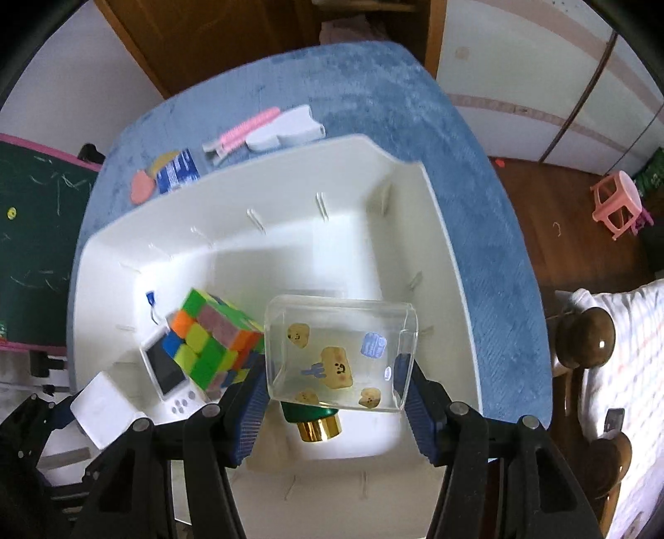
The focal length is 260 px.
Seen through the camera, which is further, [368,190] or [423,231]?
[368,190]

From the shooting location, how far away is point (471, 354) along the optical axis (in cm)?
10.0

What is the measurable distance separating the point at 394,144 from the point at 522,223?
3.136ft

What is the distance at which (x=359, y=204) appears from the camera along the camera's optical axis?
20.1 cm

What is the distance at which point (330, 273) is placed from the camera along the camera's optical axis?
203mm

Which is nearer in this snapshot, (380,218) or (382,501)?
(382,501)

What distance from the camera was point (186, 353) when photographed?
0.491ft

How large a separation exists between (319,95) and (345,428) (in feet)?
1.214

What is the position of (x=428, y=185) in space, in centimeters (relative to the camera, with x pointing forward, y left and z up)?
(11.8, -4.8, 5.6)

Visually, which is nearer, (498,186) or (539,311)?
(539,311)

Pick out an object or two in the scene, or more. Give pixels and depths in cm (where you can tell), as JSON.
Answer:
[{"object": "cube", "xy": [211, 343], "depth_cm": 14.9}, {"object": "pink comb", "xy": [245, 128], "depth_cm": 23.4}, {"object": "pink stool", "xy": [618, 203]}, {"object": "round blue-covered table", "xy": [373, 95], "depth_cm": 24.8}, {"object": "pink disc", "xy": [143, 186], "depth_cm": 25.1}, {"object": "blue packet", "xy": [179, 170], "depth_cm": 21.9}]

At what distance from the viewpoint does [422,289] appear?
0.163m

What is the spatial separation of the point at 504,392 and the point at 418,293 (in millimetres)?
113

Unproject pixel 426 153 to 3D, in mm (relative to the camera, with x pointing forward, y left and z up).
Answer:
(220, -91, 141)

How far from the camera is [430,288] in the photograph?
0.482 ft

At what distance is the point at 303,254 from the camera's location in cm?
20.9

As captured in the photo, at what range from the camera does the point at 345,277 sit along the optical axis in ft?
0.656

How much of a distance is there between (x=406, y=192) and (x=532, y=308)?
149 mm
